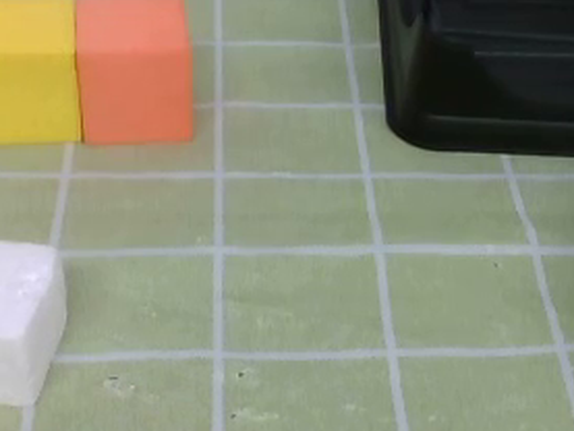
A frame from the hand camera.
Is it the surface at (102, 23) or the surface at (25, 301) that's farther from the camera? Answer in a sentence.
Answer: From the camera's viewpoint, the farther of the surface at (102, 23) and the surface at (25, 301) is the surface at (102, 23).
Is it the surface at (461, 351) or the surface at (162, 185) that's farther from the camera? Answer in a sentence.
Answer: From the camera's viewpoint, the farther of the surface at (461, 351) and the surface at (162, 185) is the surface at (162, 185).
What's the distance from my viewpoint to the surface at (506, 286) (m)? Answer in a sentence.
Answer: The depth of the surface at (506, 286) is 0.376 m.
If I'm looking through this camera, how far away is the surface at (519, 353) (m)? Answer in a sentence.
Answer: The distance between the lens and the surface at (519, 353) is 0.354 m.
